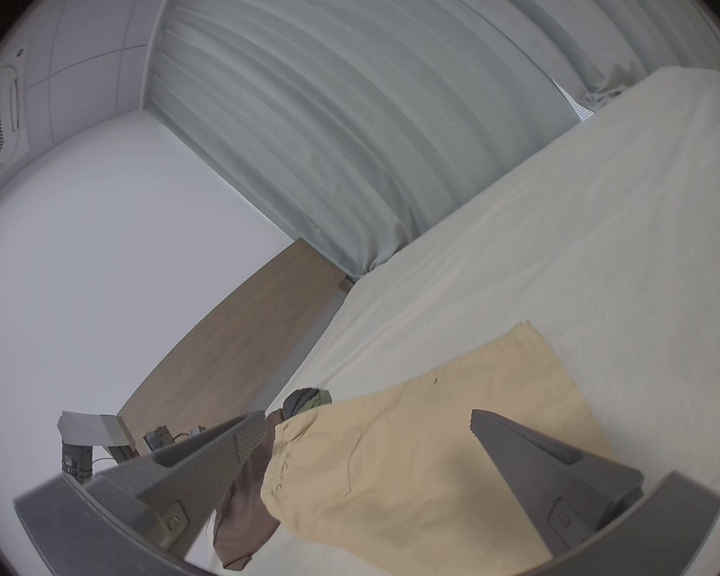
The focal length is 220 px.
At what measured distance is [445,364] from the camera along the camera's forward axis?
0.28 metres

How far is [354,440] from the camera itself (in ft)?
0.92

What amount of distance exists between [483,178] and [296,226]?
3.520 ft

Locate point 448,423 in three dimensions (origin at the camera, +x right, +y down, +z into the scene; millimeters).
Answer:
(96, 147, 205)

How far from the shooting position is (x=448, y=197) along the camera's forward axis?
3.064 ft

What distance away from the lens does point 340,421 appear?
1.094ft

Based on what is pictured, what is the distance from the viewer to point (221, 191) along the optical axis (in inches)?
50.97

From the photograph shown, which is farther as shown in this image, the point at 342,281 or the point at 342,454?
the point at 342,281

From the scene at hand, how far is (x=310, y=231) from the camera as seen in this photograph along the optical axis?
4.479 feet

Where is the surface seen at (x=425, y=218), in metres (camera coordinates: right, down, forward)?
(0.317, -0.341, 1.037)

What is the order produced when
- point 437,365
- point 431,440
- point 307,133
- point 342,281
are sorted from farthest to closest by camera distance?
point 342,281 > point 307,133 > point 437,365 > point 431,440

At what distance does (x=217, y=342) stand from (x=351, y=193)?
97.3 cm

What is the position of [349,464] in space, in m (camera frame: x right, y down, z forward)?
(-0.015, 0.231, 0.239)

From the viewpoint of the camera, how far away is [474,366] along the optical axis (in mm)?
240

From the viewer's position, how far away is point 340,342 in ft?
2.47

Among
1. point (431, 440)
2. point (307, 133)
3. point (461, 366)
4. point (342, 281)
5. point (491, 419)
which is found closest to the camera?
point (491, 419)

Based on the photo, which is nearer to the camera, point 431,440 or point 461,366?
point 431,440

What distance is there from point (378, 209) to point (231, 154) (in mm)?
1042

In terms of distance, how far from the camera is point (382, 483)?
0.631ft

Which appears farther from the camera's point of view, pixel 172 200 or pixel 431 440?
pixel 172 200

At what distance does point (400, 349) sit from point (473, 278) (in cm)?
19.9

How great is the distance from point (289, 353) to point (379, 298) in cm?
55.0

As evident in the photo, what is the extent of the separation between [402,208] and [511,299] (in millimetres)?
891
